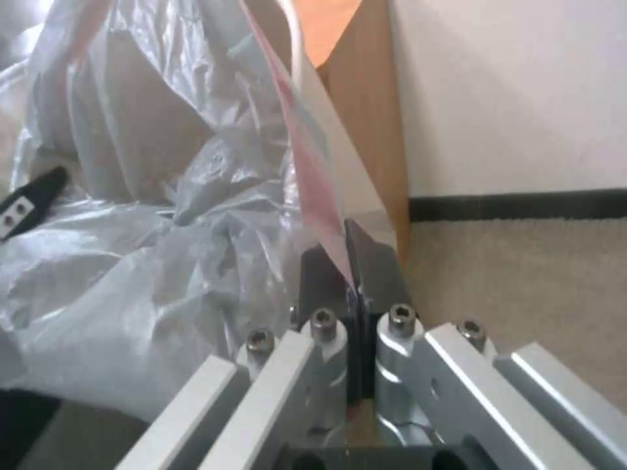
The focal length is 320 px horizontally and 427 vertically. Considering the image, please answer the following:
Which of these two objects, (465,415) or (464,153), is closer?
(465,415)

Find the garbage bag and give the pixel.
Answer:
[162, 215]

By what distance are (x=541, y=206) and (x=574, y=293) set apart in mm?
163

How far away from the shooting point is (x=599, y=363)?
51.2 centimetres

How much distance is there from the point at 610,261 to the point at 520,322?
20.8 cm

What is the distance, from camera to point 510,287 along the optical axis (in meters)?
0.64

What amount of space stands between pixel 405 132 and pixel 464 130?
120 mm

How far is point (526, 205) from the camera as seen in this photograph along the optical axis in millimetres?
702

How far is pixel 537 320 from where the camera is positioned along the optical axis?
0.58 m

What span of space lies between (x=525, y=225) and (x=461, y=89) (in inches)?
11.31

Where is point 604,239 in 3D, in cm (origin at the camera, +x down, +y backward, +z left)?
(0.8, -63.5, -58.8)

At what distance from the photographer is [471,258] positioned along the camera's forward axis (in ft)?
2.30

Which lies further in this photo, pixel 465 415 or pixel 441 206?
pixel 441 206

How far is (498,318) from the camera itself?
1.980 feet

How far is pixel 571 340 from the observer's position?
0.54 meters

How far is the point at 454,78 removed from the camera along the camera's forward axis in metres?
0.61

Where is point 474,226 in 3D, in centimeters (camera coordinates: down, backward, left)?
(-1.3, -74.7, -38.0)

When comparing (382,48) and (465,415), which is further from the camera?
(382,48)
